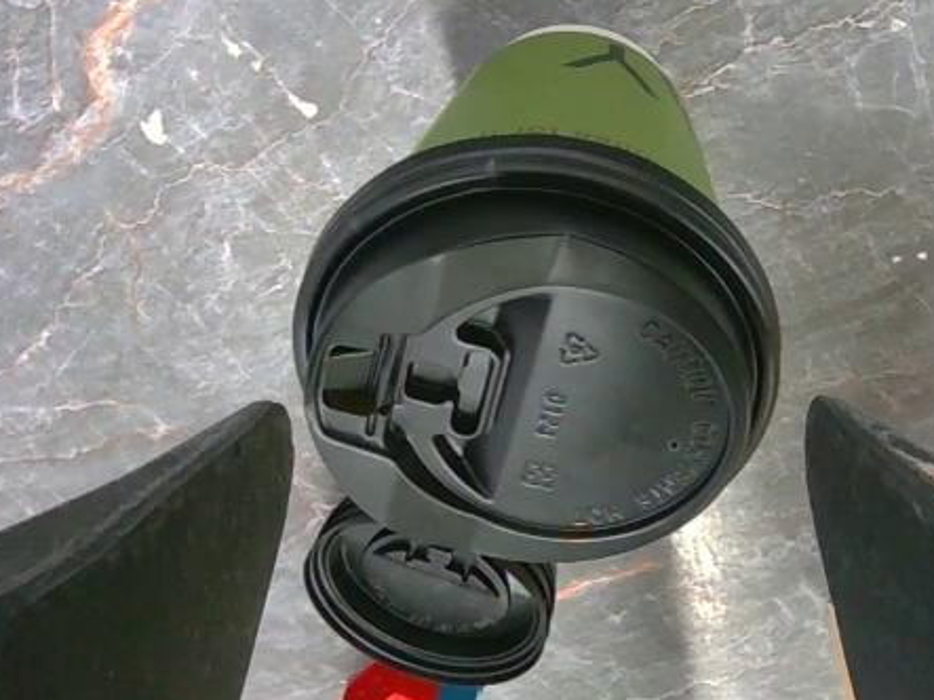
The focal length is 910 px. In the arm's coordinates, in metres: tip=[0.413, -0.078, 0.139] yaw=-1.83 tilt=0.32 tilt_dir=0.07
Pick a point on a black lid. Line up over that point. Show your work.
Black lid: at (538, 329)
Spot straight below the gripper: (550, 381)
Gap right in the picture ≈ -0.002 m
Gap up in the picture ≈ 0.011 m
Picture right, in the arm's axes = (cos(yaw), sin(yaw)) = (cos(-1.83), sin(-1.83)) = (-0.256, -0.967)
Picture up, in the arm's axes = (-sin(yaw), cos(yaw)) = (0.967, -0.256)
Move = gap right * picture right + gap up * picture up = -0.002 * (-0.256, -0.967) + 0.011 * (0.967, -0.256) = (0.011, -0.001) m
Goal = tip + move = (0.413, -0.078) + (0.011, -0.001) = (0.424, -0.079) m
Distance to move = sqrt(0.011^2 + (-0.001)^2) = 0.011 m
Lined up already (within 0.02 m)? 0.011 < 0.02, so yes
